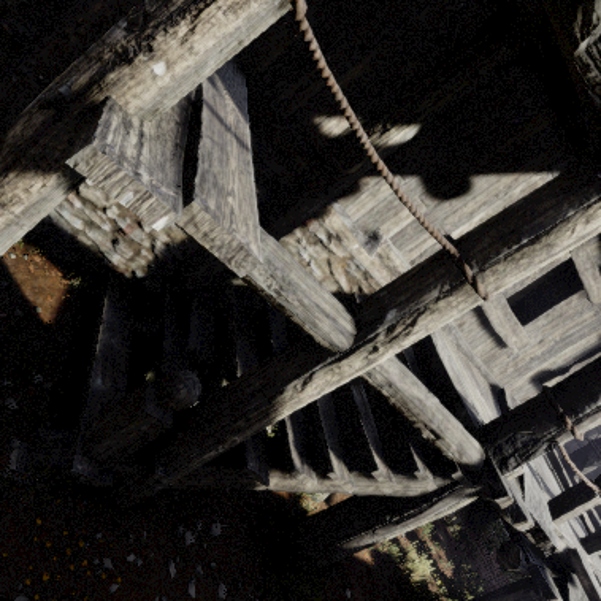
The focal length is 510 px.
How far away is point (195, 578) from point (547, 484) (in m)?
5.10

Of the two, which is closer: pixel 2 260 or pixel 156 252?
pixel 2 260

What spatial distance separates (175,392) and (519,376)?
249 inches

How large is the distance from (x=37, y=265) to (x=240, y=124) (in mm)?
2880

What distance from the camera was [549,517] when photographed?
570cm

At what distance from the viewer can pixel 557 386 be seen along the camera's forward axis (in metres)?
4.97

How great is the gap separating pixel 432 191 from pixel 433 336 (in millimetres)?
1691

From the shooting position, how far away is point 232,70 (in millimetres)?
3842

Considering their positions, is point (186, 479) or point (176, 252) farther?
point (176, 252)

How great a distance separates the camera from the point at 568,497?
20.4ft

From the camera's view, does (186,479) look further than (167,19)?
Yes

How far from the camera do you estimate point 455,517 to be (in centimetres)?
1071

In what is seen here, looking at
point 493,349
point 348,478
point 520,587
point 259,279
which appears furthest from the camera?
point 520,587

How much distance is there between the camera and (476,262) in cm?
330

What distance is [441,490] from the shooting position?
5.07 m

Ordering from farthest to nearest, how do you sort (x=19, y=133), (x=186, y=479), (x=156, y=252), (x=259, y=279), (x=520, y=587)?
1. (x=520, y=587)
2. (x=156, y=252)
3. (x=186, y=479)
4. (x=259, y=279)
5. (x=19, y=133)

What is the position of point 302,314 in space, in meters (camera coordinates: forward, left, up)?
(3.24, 0.00, -0.08)

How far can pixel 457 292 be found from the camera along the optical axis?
132 inches

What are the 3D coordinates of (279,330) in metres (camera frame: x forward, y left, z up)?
(5.64, 0.25, -0.31)

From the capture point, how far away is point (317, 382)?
3.64 metres

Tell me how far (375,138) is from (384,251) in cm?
147

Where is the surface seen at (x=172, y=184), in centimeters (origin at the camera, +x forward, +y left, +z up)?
(216, 57, 52)

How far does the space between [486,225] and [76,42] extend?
338 cm
